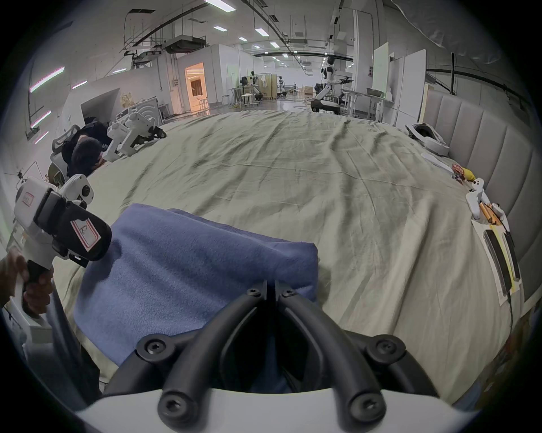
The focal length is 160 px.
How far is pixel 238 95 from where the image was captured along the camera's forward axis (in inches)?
194.88

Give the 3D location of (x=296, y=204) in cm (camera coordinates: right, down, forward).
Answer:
(3.2, -1.6, 20.3)

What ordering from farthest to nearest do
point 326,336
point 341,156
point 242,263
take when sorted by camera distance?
1. point 341,156
2. point 242,263
3. point 326,336

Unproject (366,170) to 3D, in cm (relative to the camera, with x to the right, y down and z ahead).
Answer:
(18.8, -9.1, 27.2)

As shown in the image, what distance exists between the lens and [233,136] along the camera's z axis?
0.416 meters

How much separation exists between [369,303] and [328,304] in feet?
0.129

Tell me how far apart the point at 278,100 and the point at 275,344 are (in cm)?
653.4

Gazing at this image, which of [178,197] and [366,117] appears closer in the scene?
[178,197]

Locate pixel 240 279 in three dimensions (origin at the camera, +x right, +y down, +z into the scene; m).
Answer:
(-0.021, 0.045, 0.108)

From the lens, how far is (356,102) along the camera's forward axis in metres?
3.492

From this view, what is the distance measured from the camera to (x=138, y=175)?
0.287 m

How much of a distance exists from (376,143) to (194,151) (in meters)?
0.532

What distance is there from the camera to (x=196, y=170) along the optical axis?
11.02 inches

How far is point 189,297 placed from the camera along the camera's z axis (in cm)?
10.0

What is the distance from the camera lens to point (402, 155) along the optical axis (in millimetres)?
351

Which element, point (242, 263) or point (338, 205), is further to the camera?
point (338, 205)

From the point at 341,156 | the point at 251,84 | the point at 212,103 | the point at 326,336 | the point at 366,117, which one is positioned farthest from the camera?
the point at 212,103

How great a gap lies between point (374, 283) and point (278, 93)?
723.2cm

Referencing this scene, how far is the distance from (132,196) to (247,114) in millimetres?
705

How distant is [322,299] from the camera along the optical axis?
119mm

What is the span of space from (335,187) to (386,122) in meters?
4.044

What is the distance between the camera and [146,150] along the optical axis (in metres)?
0.447

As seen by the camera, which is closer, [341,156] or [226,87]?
[341,156]
